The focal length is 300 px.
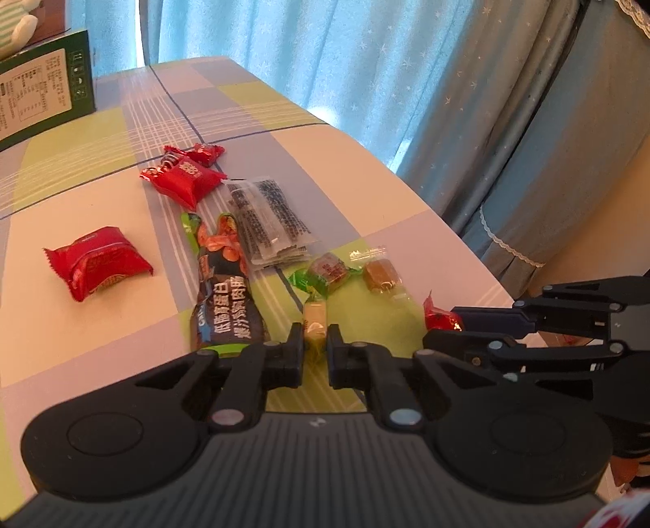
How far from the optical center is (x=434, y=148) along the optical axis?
1.043m

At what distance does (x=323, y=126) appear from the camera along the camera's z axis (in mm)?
363

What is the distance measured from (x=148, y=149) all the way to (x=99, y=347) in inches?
8.36

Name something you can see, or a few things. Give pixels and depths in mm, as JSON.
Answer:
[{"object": "brown candy", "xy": [380, 276], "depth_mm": 208}, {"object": "dark long bar", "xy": [223, 293], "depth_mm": 164}, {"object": "green candy", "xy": [327, 272], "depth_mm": 196}, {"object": "pale yellow candy", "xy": [315, 320], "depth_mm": 149}]

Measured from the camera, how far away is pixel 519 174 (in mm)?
869

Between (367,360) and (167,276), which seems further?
(167,276)

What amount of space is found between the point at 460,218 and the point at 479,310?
3.795 ft

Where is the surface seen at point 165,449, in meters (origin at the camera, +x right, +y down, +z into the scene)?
(-0.030, 0.038, 0.045)

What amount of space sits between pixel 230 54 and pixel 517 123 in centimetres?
93.9

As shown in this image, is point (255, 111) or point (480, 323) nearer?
point (480, 323)

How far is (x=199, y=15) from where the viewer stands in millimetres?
491

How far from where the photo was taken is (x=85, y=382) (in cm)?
12.6

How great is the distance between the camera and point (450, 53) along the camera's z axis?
2.249 feet

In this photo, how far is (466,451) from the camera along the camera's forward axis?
0.148 ft

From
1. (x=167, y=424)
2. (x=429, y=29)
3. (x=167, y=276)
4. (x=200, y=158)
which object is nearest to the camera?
(x=167, y=424)

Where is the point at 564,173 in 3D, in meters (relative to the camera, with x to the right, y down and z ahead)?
(0.801, -0.272, 0.714)

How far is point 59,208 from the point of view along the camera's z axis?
19.6cm

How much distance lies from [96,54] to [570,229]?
147.5 cm
